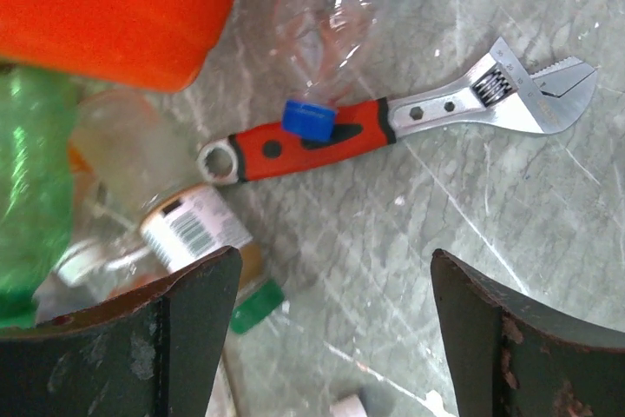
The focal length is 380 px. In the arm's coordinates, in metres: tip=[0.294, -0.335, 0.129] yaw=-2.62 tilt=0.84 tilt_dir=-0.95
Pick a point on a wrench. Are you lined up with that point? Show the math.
Wrench: pixel (536, 103)
Where the gripper would land, going straight down: (360, 227)
Offset right in the picture ≈ 0.106 m
Offset up in the picture ≈ 0.078 m
Picture right, in the arm's axes = (cos(yaw), sin(yaw)) = (cos(-2.62), sin(-2.62)) = (-0.867, -0.498)
Picture up, in the arm's axes = (-sin(yaw), cos(yaw)) = (0.498, -0.867)
Move = offset right * picture right + offset up * picture up = 0.106 * (-0.867, -0.498) + 0.078 * (0.498, -0.867) = (-0.053, -0.120) m
Target = tip + move = (0.294, -0.335) + (-0.053, -0.120) = (0.241, -0.455) m
Length of the move = sqrt((-0.053)^2 + (-0.120)^2) = 0.131 m
Lined up (within 0.02 m)? 0.131 >= 0.02, so no
